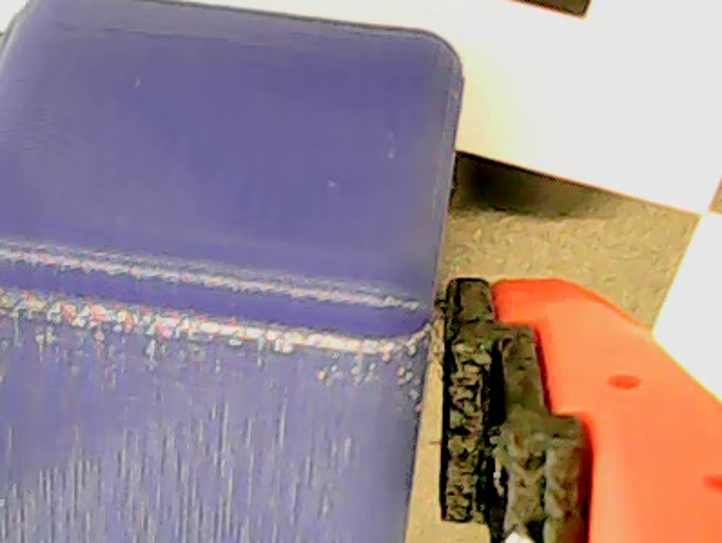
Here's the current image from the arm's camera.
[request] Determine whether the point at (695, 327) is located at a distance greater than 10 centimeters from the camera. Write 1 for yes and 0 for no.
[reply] 0
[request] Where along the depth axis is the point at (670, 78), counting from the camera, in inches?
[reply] approx. 2.6 inches
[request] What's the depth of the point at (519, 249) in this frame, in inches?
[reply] approx. 2.8 inches
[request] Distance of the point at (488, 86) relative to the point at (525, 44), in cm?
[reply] approx. 0.3 centimeters
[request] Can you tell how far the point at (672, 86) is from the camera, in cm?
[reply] approx. 6.6 centimeters
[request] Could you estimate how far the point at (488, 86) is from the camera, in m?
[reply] approx. 0.067 meters
